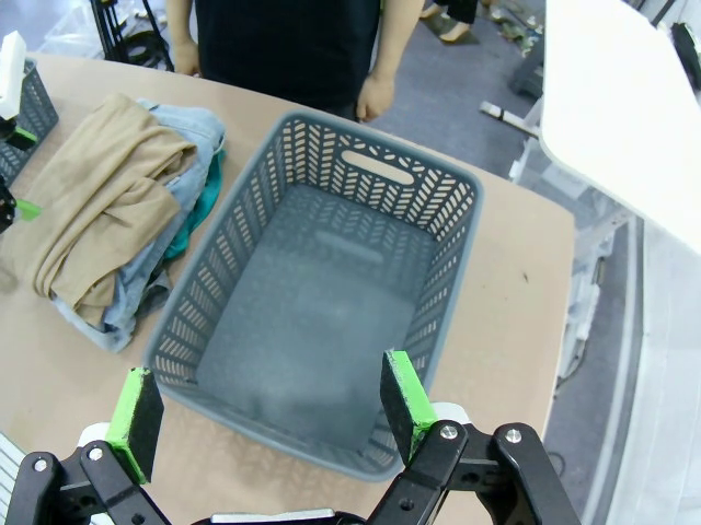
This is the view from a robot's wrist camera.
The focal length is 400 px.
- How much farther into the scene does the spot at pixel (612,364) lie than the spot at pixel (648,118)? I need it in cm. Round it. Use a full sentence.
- Taking the spot at pixel (648,118) as the reference, the spot at pixel (612,364) is farther away by 70 cm.
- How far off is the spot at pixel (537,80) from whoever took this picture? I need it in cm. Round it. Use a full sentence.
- The spot at pixel (537,80) appears at a camera distance of 182 cm.
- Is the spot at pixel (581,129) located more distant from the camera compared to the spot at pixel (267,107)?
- Yes.
